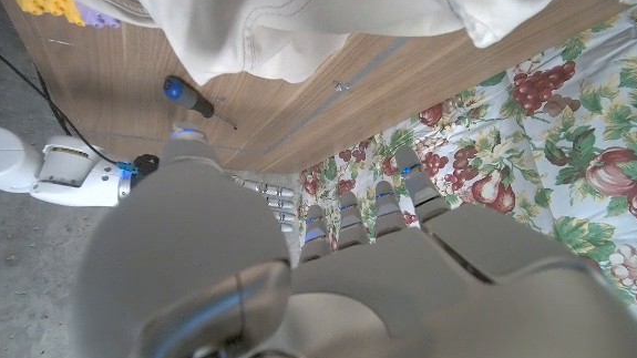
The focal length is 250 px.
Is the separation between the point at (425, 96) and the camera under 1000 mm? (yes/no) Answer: Yes.
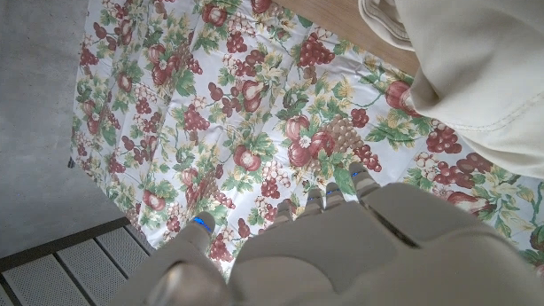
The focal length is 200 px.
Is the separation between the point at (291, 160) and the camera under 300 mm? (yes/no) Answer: No.
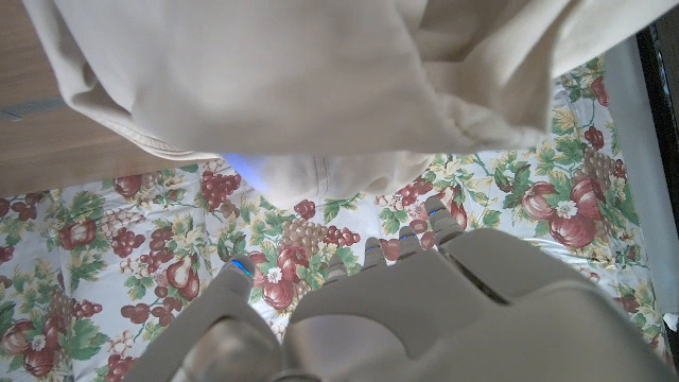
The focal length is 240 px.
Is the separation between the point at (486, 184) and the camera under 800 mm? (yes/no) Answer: Yes.
